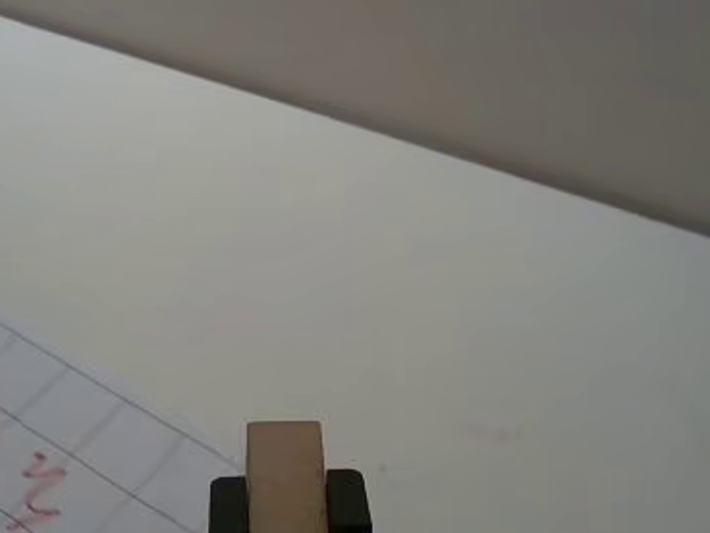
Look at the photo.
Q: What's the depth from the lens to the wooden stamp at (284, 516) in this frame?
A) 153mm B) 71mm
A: A
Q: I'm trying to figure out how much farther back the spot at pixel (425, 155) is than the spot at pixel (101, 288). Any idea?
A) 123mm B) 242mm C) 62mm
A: A
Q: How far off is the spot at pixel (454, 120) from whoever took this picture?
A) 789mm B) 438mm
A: B
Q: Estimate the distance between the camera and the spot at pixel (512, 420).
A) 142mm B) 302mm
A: B
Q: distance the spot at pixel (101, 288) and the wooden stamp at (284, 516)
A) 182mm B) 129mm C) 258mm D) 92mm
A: A
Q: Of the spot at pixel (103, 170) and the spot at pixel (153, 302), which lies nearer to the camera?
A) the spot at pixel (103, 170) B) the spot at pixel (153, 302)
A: B
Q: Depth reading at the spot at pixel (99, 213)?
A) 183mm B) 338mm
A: B
